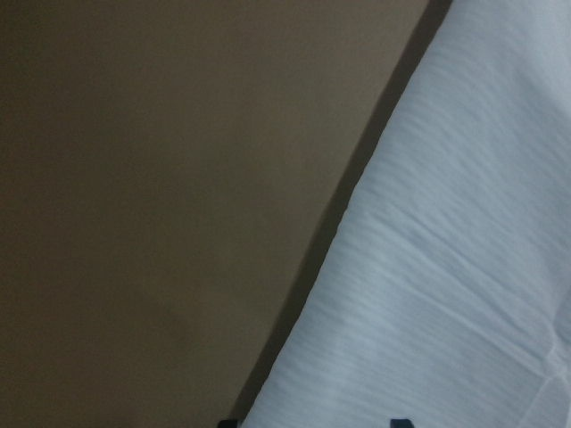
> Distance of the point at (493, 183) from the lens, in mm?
roughly 237 millimeters
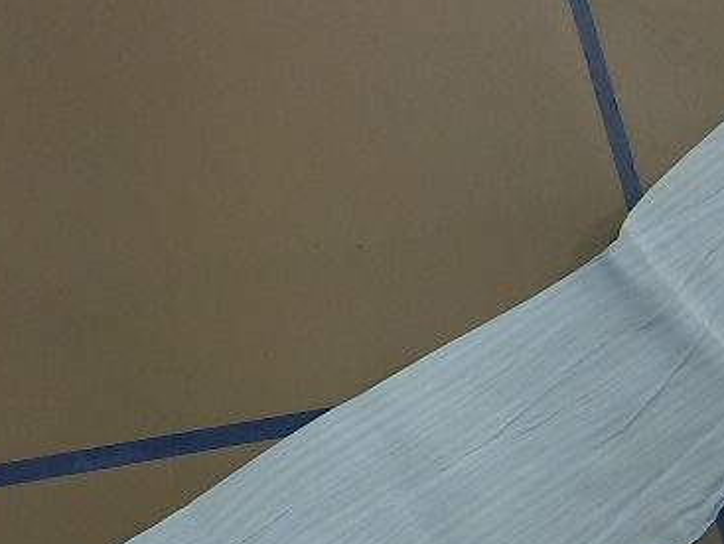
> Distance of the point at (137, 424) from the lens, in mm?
roughly 402 millimeters
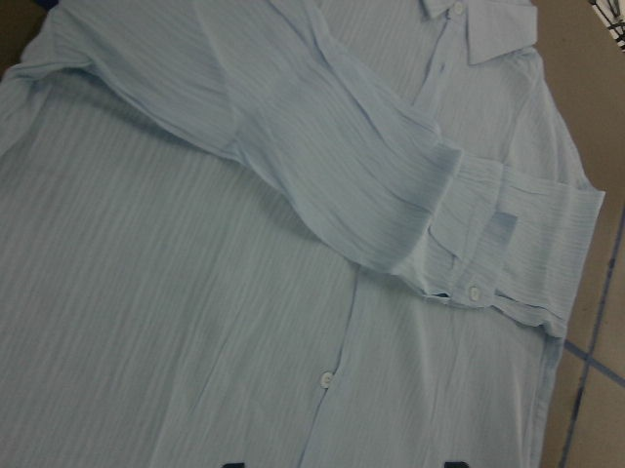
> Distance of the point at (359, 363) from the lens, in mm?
roughly 369 millimeters
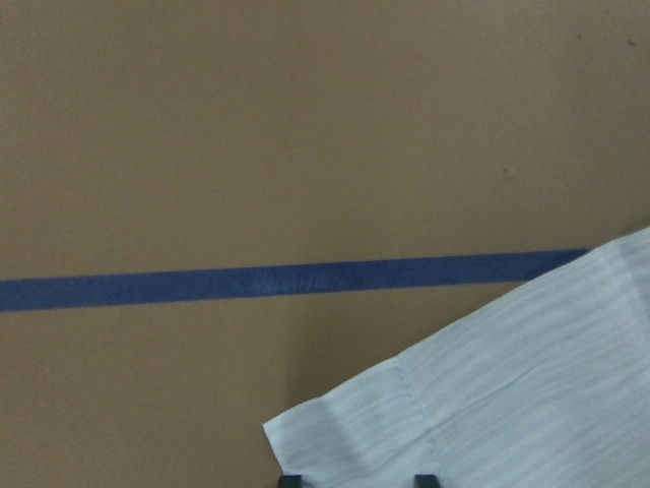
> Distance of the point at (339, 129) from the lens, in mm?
roughly 162 millimeters
